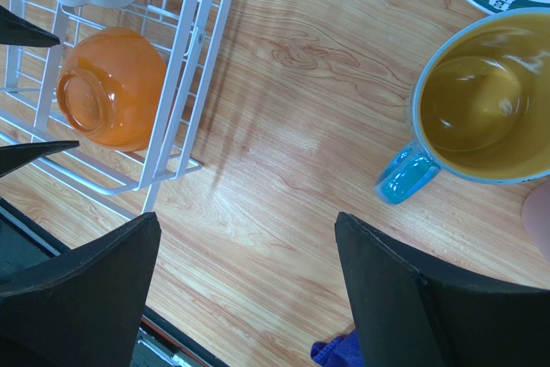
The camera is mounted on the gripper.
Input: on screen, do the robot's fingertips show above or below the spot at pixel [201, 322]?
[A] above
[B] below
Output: [A]
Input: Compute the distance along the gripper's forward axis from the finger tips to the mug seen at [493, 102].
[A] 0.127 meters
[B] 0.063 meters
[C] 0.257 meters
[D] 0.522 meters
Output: [A]
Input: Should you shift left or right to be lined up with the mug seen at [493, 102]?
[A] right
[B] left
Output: [A]
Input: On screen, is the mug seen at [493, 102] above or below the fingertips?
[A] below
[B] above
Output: [B]
